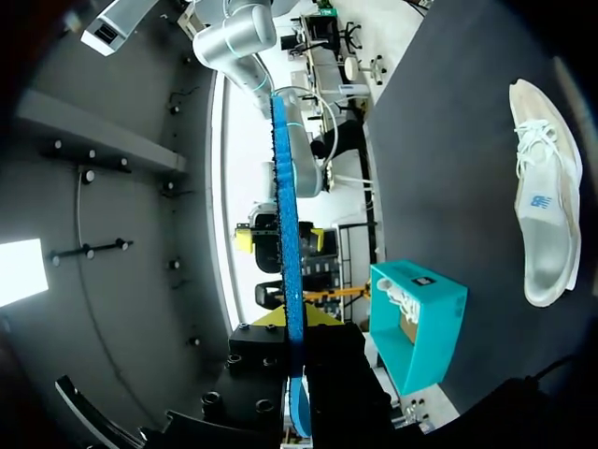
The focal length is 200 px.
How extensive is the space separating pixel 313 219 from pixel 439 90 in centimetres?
291.0

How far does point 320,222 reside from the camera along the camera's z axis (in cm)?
318.4

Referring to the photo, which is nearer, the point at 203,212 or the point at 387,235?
the point at 387,235

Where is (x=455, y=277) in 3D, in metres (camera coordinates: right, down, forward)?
(0.384, 0.116, 0.356)

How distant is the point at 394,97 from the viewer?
516 millimetres

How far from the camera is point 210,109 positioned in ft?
9.574

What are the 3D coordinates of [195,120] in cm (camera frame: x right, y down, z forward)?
(-189.1, -203.1, 291.0)

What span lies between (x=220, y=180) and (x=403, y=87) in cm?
328.4

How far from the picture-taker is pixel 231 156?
3232mm

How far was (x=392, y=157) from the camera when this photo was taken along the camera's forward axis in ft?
2.159

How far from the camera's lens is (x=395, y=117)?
21.79 inches

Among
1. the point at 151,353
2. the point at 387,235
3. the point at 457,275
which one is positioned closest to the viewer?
the point at 457,275

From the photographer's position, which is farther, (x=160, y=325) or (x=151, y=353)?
(x=160, y=325)

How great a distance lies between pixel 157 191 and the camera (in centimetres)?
244.5

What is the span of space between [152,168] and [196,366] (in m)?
3.375

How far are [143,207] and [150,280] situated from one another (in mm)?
1022

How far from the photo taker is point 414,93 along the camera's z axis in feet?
1.292

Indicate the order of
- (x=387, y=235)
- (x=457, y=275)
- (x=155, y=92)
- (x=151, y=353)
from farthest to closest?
1. (x=155, y=92)
2. (x=151, y=353)
3. (x=387, y=235)
4. (x=457, y=275)

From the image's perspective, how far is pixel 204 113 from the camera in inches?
114.79

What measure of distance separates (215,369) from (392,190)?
417.7cm

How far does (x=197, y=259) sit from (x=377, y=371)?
3596mm

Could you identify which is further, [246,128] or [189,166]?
[246,128]

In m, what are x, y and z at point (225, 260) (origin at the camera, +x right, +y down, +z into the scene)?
(-1.148, 0.495, 2.989)
